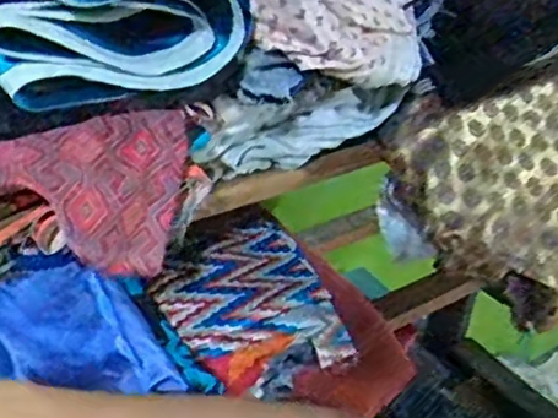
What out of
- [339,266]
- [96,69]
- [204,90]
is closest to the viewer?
[96,69]

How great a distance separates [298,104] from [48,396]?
356 millimetres

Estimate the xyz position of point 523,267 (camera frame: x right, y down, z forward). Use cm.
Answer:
(19.9, 4.8, 61.0)

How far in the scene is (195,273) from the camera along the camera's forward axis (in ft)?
2.146

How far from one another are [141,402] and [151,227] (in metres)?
0.140

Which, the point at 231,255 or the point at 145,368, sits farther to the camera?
the point at 231,255

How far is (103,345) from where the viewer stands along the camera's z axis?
1.671ft

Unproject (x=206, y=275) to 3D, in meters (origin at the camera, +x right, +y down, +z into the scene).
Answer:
(-0.064, 0.059, 0.659)

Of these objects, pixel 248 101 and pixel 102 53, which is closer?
pixel 102 53

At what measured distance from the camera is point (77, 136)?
1.376ft

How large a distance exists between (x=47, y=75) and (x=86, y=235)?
3.47 inches

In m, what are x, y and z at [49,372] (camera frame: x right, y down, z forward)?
(-0.151, 0.108, 0.490)

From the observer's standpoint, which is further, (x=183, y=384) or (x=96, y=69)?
(x=183, y=384)

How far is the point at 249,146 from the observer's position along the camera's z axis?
0.592 meters

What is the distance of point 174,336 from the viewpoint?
57.9 cm

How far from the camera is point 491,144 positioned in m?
0.628

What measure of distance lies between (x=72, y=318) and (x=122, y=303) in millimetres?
44

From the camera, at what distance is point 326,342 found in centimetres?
69.2

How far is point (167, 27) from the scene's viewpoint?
453 mm

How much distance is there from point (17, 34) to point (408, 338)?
0.759 m

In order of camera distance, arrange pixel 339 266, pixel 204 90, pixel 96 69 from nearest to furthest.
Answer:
pixel 96 69 → pixel 204 90 → pixel 339 266

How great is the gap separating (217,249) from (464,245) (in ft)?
0.722

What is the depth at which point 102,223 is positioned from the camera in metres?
0.407
